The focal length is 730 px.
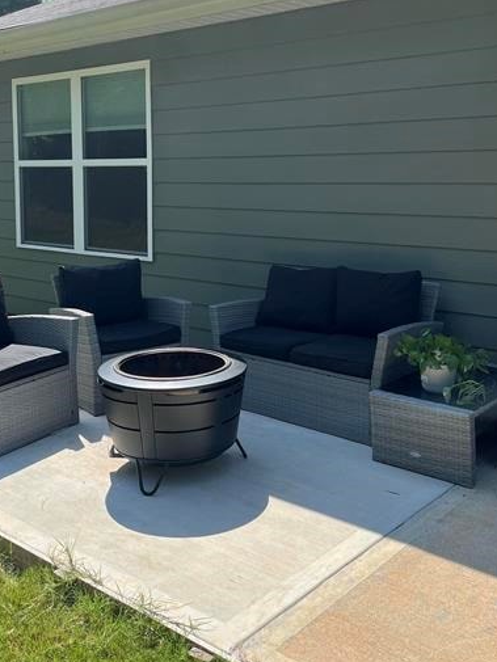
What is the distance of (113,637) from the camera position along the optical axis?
2.29 meters

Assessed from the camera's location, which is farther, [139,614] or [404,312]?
[404,312]

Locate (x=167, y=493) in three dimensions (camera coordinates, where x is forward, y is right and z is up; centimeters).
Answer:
(327, -36, -70)

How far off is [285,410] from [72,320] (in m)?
1.28

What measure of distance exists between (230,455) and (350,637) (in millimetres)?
1484

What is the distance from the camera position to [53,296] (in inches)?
250

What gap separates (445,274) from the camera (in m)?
4.09

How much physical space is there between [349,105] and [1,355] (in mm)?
2451

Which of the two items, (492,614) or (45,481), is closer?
(492,614)

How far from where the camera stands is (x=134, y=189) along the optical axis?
18.4ft

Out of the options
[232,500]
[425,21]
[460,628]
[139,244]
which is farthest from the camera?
[139,244]

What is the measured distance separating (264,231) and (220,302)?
0.65m

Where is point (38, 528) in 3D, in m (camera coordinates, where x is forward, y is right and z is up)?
(2.95, -0.82, -0.77)

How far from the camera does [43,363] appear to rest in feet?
12.7

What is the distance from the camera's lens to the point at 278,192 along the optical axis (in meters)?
4.76

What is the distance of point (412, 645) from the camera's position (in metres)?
2.26

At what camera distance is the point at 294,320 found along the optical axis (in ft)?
14.2

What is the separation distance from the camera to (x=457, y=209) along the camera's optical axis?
3987 mm

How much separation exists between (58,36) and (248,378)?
9.27ft

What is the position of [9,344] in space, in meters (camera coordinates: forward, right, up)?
(4.13, -1.34, -0.07)

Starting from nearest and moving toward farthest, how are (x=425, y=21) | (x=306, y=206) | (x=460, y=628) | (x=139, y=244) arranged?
(x=460, y=628), (x=425, y=21), (x=306, y=206), (x=139, y=244)

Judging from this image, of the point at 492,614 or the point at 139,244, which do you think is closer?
the point at 492,614

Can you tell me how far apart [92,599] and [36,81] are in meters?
4.91
